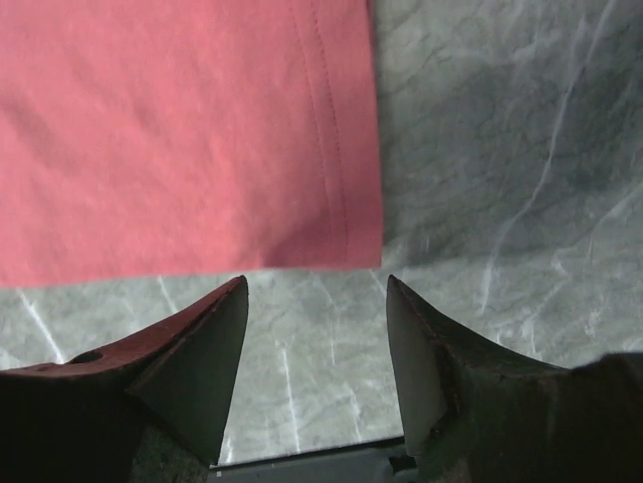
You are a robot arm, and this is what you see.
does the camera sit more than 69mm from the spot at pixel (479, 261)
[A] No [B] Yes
[B] Yes
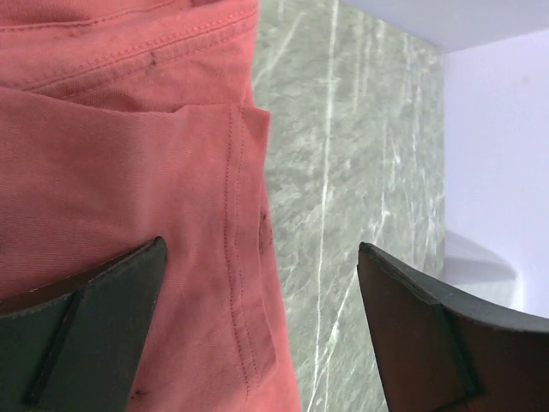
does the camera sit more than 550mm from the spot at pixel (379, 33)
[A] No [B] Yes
[A] No
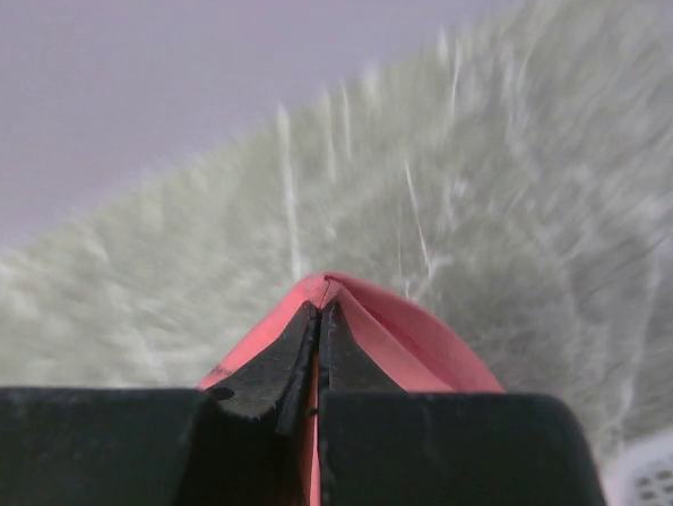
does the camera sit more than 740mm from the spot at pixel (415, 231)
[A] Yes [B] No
[B] No
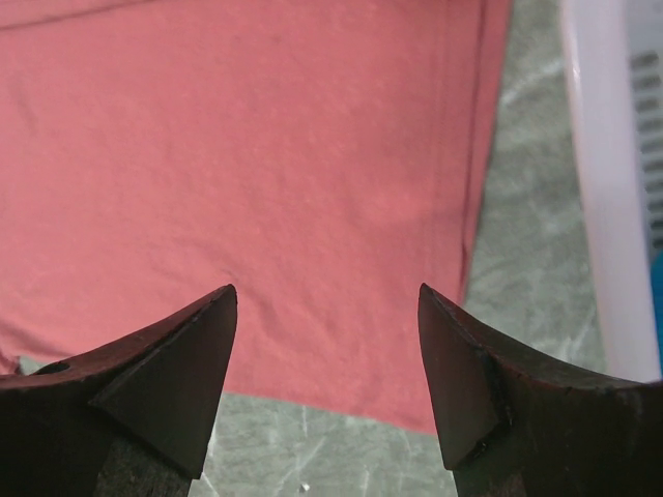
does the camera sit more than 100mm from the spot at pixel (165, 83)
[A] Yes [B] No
[A] Yes
